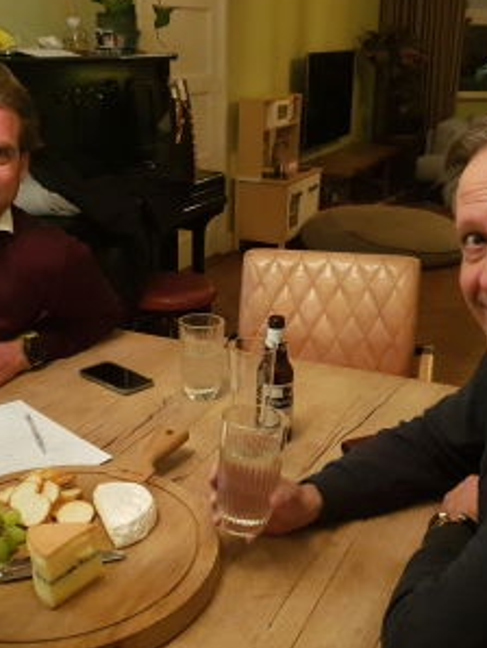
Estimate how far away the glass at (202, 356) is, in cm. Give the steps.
Opposite edges: (200, 313), (206, 400)
Physical size ≈ 15.9 cm
Apparent size = √((206 − 200)² + (400 − 313)²) = 87 px
Focal length ≈ 810 px
Depth = focal length × physical size ÷ apparent size = 810 × 15.9 ÷ 87 = 148.0 cm
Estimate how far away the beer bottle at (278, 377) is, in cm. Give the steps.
Opposite edges: (271, 314), (285, 440)
Physical size ≈ 20.3 cm
Apparent size = √((285 − 271)² + (440 − 314)²) = 127 px
Depth = focal length × physical size ÷ apparent size = 810 × 20.3 ÷ 127 = 129.5 cm
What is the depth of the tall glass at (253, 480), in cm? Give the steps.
Opposite edges: (256, 405), (240, 539)
Physical size ≈ 17.5 cm
Apparent size = √((256 − 240)² + (539 − 405)²) = 135 px
Depth = focal length × physical size ÷ apparent size = 810 × 17.5 ÷ 135 = 105.0 cm
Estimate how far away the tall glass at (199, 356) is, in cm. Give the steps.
Opposite edges: (200, 313), (206, 400)
Physical size ≈ 15.9 cm
Apparent size = √((206 − 200)² + (400 − 313)²) = 87 px
Depth = focal length × physical size ÷ apparent size = 810 × 15.9 ÷ 87 = 148.0 cm
